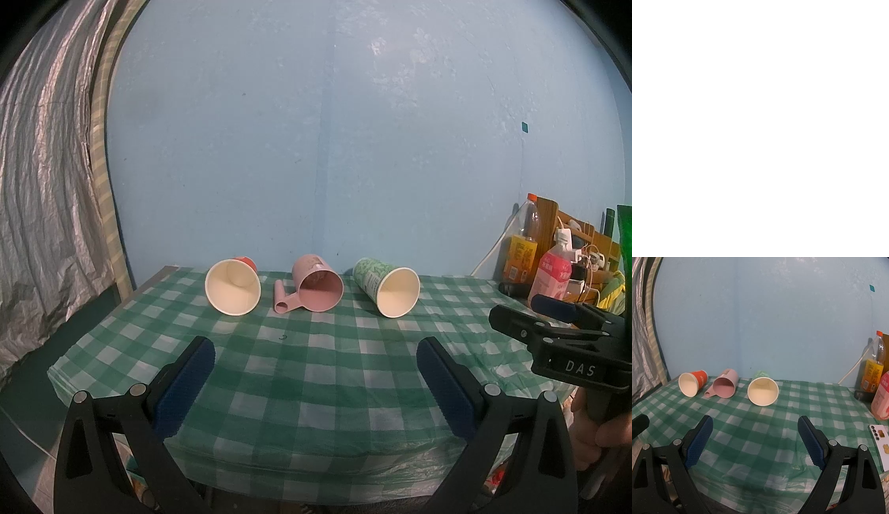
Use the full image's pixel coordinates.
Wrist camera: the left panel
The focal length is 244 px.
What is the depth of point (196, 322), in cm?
32.7
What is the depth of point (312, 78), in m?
0.385
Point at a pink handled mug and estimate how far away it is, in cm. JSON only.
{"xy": [316, 287], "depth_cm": 43.0}
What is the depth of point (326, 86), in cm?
39.4
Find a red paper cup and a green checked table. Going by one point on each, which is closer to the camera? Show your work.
Red paper cup: at (233, 287), depth: about 39.0 cm
Green checked table: at (316, 376), depth: about 25.8 cm
Comparison: 25.8 < 39.0
Closer to the camera: green checked table
